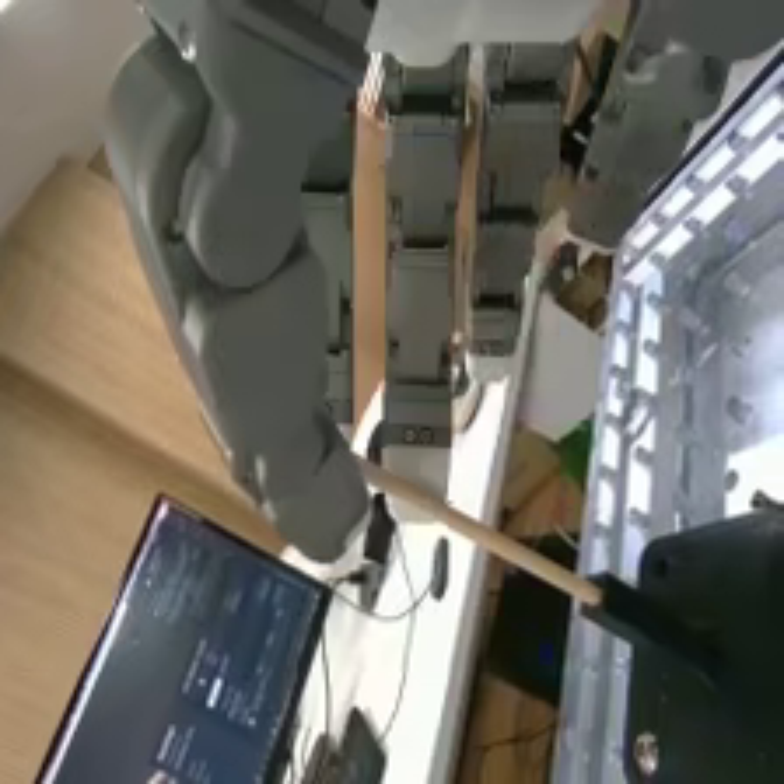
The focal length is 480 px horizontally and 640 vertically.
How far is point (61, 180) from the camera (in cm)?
257.8
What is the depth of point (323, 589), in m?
0.815
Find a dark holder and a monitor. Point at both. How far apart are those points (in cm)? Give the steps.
Dark holder: pixel (705, 624), depth ≈ 16.4 cm
Monitor: pixel (201, 666), depth ≈ 76.6 cm
Gap across the image ≈ 50.3 cm
Depth gap = 76.6 - 16.4 = 60.2 cm
Distance = √(gap across the image² + depth gap²) = √(50.3² + 60.2²) = 78.4 cm
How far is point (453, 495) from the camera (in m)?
0.673
